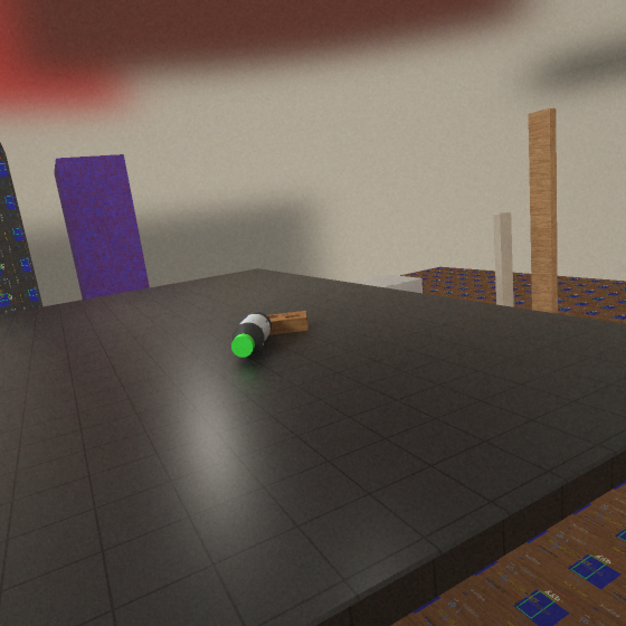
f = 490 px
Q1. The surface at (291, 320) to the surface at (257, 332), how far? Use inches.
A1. 4.6 inches

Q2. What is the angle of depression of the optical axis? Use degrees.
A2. 13°

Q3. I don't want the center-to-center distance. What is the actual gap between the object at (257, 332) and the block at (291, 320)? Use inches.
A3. 0.8 inches

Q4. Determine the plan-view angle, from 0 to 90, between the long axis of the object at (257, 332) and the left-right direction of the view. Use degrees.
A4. 86°

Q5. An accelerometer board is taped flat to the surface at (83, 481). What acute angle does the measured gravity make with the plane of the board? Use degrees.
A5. 90°

